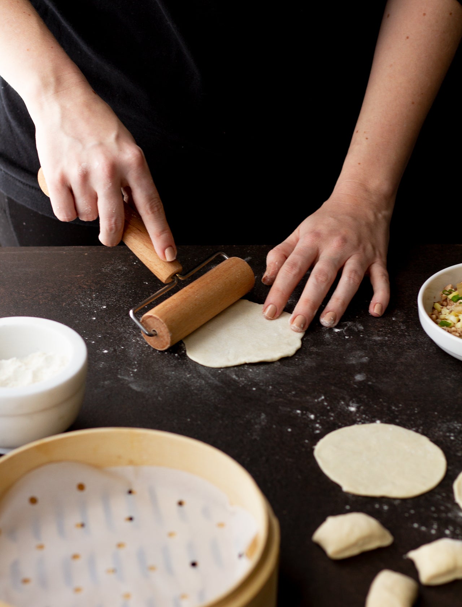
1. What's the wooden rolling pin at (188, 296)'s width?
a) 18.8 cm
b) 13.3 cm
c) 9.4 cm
c
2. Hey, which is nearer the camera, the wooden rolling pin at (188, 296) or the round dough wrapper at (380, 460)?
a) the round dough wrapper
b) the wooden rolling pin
a
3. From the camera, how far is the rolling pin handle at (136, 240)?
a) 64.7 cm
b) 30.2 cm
a
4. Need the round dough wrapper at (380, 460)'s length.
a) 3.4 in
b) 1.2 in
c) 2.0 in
a
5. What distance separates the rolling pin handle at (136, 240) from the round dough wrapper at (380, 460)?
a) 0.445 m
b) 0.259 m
b
